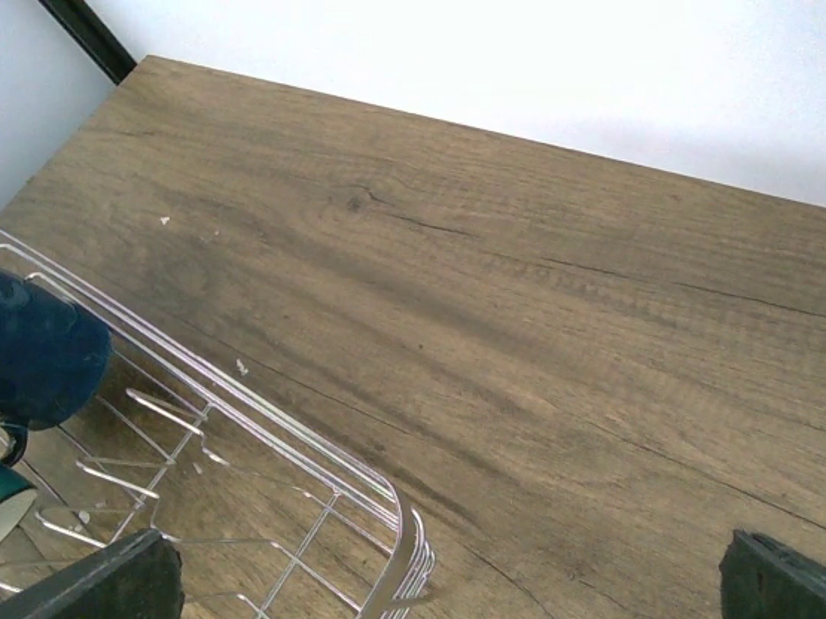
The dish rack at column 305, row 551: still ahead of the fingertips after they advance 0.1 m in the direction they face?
yes

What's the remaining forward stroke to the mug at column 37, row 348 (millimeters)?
around 247 mm

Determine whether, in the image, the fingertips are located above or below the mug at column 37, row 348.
below

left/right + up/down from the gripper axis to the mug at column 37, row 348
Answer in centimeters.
left by 25.3 cm, then down by 7.4 cm

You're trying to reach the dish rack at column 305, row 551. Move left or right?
left

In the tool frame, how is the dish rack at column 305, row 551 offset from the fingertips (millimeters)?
left by 79 mm, then down by 162 mm, then forward by 172 mm

